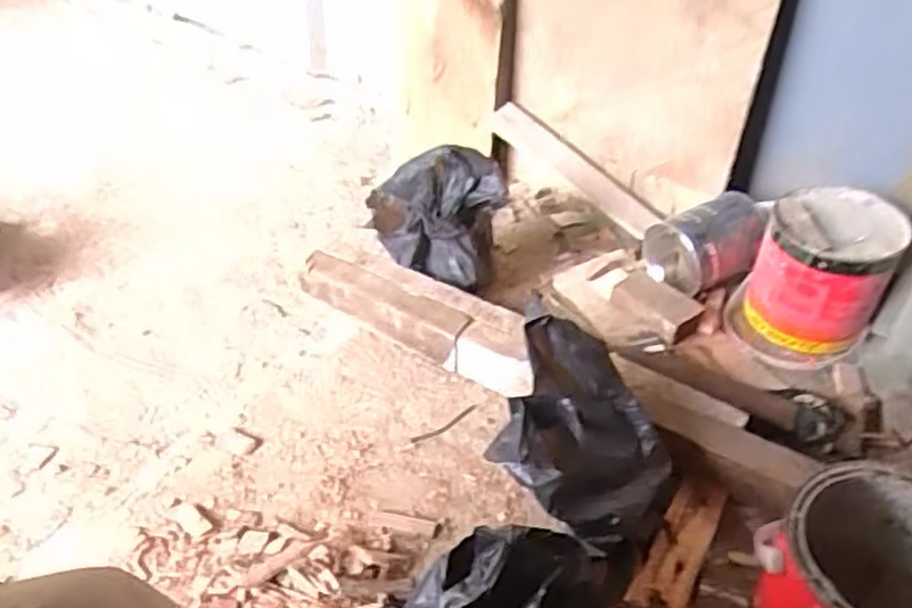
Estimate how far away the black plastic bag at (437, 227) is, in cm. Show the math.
Opposite edges: (455, 144), (455, 287)
Actual size ≈ 17.9 cm
Apparent size = 287 − 144 = 143 px
Focal length ≈ 750 px
Depth = focal length × actual size ÷ apparent size = 750 × 17.9 ÷ 143 = 93.9 cm
